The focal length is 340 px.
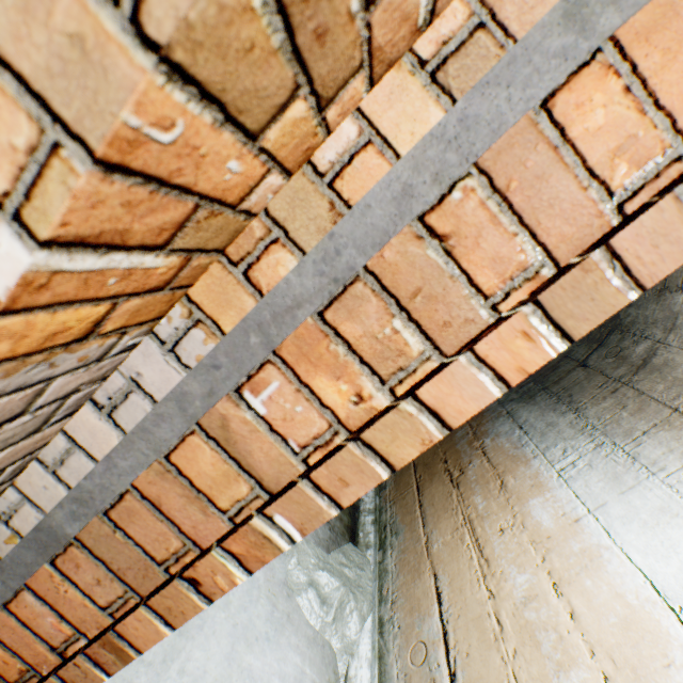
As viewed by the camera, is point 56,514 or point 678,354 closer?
point 56,514

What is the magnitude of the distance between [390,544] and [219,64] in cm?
301

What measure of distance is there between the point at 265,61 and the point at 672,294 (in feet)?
9.28

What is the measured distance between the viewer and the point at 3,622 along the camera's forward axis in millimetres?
771

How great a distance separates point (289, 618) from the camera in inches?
74.8

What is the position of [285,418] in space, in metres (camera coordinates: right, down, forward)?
(-0.09, 0.13, 0.57)

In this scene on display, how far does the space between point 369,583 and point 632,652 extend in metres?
1.56

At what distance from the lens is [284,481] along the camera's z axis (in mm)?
603

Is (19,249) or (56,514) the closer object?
(19,249)

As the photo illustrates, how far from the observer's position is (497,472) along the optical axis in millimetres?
2406

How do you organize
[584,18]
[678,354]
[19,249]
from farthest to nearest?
1. [678,354]
2. [584,18]
3. [19,249]

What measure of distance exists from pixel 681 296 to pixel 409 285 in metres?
2.51

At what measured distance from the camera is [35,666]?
31.3 inches

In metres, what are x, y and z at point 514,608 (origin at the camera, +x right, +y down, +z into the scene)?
(0.83, 1.28, 1.63)

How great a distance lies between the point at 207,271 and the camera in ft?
1.67

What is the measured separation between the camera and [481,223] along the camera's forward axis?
472 millimetres

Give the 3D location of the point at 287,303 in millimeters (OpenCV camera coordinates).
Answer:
(-76, -54, 483)

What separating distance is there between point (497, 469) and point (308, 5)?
2719 mm

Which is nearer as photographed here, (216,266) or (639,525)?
(216,266)

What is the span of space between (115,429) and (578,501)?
7.14ft

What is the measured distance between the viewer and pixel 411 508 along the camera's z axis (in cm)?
279

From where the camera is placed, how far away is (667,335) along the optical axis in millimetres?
2092

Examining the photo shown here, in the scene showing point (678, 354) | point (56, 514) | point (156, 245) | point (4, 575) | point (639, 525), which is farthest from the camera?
point (678, 354)
